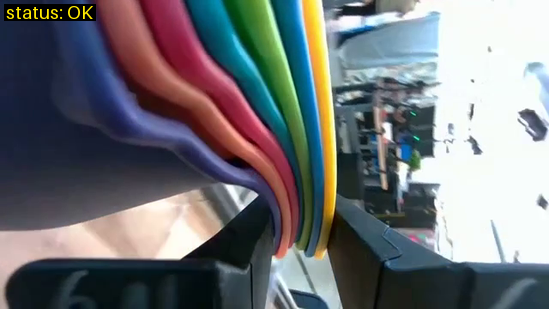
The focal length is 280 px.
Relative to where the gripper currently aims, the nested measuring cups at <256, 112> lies 0.6 inches to the left and 1.7 inches up.
